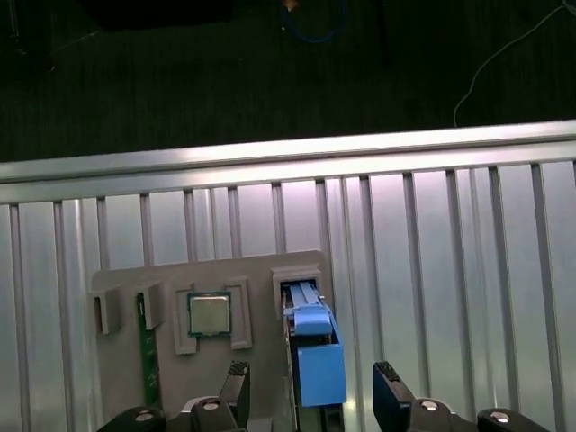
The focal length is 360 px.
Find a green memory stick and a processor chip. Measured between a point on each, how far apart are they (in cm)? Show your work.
Green memory stick: at (148, 361), depth ≈ 28.9 cm
Processor chip: at (209, 313), depth ≈ 29.4 cm
Gap in the image plane ≈ 6.2 cm
Depth gap = 29.4 − 28.9 = 0.5 cm
Straight-line distance = √(gap in the image plane² + depth gap²) = √(6.2² + 0.5²) = 6.2 cm
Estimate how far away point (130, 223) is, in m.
0.315
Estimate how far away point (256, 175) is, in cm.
31.8
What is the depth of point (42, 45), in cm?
114.9
